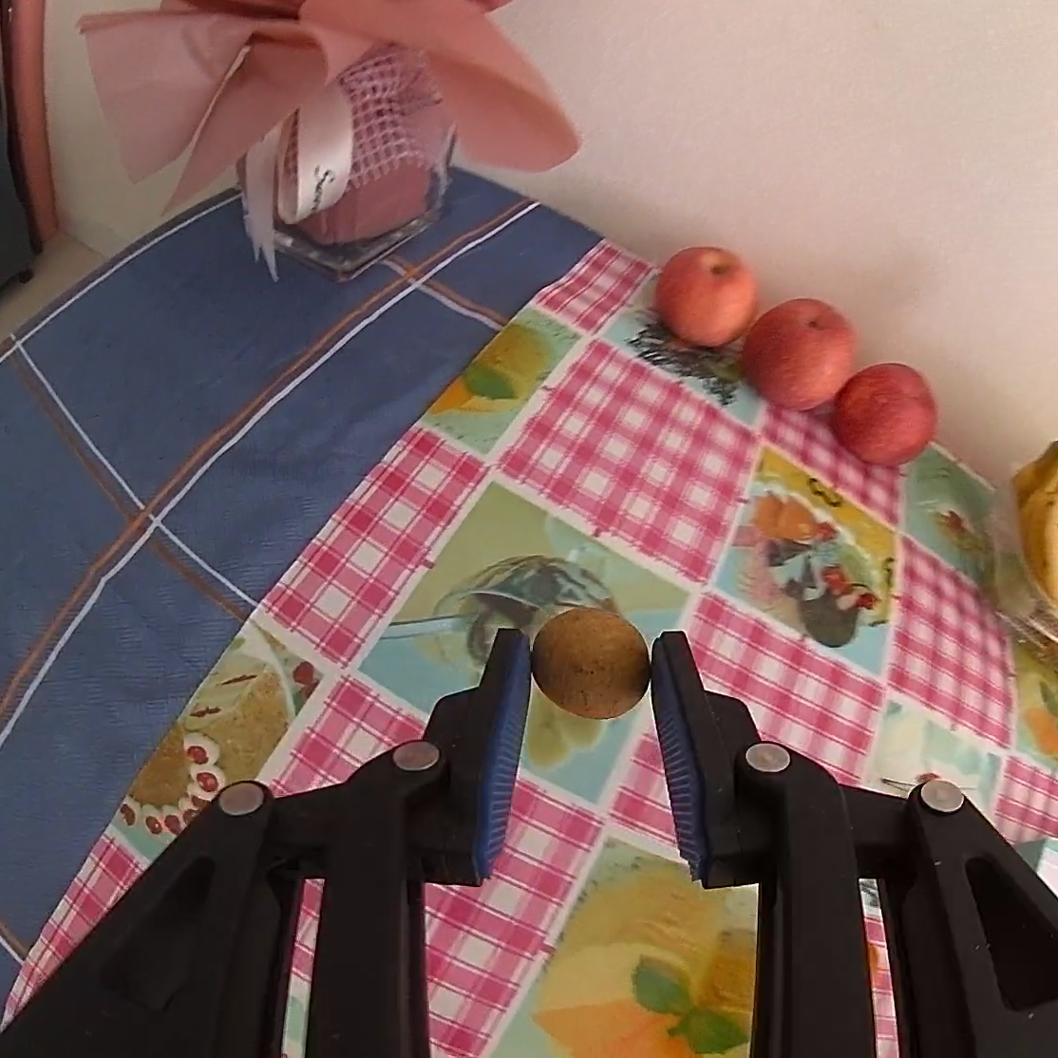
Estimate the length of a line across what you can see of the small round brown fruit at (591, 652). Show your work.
Real size ~ 2.5 cm
Edge pixels: (591, 609), (591, 718)
Apparent size = 718 - 609 = 109 px
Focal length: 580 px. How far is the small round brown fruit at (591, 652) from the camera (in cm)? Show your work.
Distance from the camera = focal length * real size / apparent size = 580 * 2.5 / 109 = 13.3 cm
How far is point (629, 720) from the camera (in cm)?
24.1
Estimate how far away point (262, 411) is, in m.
0.269
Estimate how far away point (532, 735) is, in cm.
22.6
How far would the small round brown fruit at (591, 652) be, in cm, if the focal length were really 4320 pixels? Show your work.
Distance from the camera = focal length * real size / apparent size = 4320 * 2.5 / 109 = 99.1 cm
